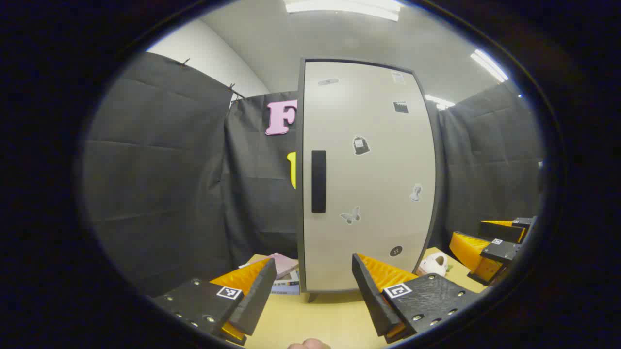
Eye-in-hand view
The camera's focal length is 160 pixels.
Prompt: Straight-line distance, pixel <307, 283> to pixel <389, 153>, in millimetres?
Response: Close to 476 mm.

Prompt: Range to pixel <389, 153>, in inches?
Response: Pixel <389, 153> sits about 14 in away.

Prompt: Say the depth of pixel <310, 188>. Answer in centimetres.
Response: Looks like 36 cm.

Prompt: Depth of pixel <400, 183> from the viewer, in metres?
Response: 0.34 m, roughly.

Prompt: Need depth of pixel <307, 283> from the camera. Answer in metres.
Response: It's roughly 0.36 m from the lens.

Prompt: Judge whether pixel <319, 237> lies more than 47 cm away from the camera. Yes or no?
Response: no

